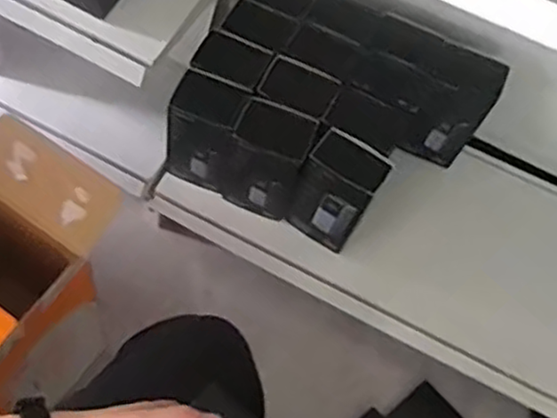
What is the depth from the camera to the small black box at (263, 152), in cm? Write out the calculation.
Edge pixels: (286, 109), (245, 209)
Physical size across the view ≈ 15.5 cm
Apparent size = √((286 − 245)² + (209 − 109)²) = 108 px
Focal length ≈ 710 px
Depth = focal length × physical size ÷ apparent size = 710 × 15.5 ÷ 108 = 101.9 cm
